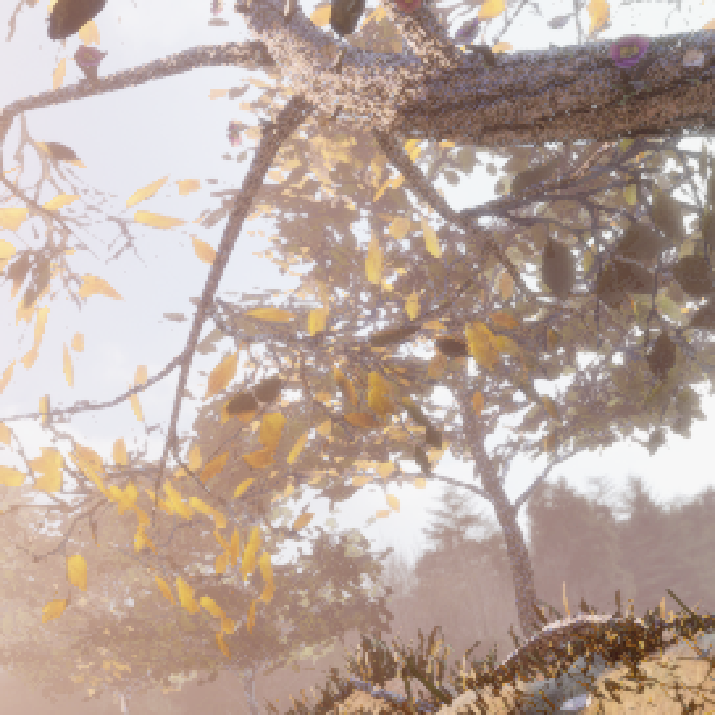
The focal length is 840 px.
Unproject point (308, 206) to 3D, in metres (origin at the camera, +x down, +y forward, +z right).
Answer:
(-6.37, 38.15, -2.36)

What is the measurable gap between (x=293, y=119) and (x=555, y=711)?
796 centimetres

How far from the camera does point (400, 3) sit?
868 cm

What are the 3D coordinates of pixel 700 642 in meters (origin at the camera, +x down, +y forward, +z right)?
(2.45, 7.17, 2.86)

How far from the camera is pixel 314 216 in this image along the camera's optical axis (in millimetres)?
39205

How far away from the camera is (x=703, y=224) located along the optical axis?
13548mm

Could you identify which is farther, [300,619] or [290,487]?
[300,619]

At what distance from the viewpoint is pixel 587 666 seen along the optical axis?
326 inches

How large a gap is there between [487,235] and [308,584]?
88.7 ft

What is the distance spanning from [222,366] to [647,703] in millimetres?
10376

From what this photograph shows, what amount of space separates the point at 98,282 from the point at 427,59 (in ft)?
36.0

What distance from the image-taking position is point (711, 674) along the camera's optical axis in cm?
677

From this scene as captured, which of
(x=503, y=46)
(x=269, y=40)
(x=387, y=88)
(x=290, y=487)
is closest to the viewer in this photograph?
(x=387, y=88)

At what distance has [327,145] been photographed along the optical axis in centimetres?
3763

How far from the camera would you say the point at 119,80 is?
12556 millimetres

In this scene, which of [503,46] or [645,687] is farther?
[503,46]

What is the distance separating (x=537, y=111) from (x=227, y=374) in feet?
28.3

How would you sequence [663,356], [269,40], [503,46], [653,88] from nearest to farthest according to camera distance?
[653,88] → [269,40] → [663,356] → [503,46]

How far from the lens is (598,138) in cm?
893

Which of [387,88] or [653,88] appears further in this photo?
[387,88]

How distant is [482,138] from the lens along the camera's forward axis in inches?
364

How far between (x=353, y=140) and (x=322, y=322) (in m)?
23.1

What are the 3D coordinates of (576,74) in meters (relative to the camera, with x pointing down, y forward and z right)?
(-2.60, 8.73, 2.02)
